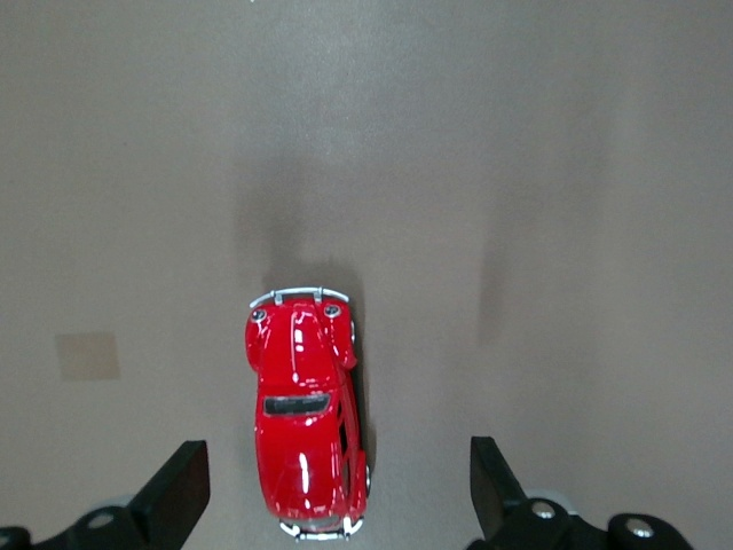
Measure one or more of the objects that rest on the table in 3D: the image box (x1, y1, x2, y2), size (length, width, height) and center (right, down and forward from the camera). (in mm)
1. red toy car: [244, 288, 370, 540]; [113, 43, 37]; [-22, 63, 186] mm

